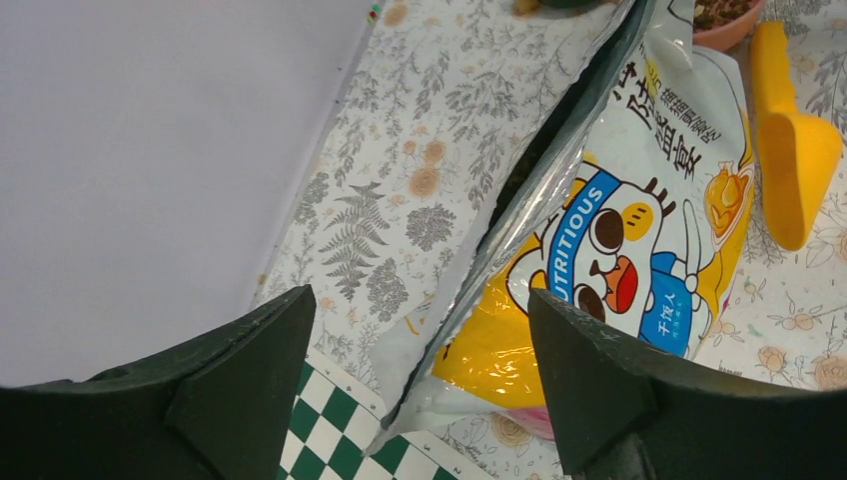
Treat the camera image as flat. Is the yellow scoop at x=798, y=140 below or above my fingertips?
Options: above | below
above
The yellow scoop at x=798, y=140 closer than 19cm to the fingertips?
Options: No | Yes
No
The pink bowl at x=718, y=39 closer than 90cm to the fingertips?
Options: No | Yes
Yes
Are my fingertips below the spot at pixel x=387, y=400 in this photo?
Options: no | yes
no
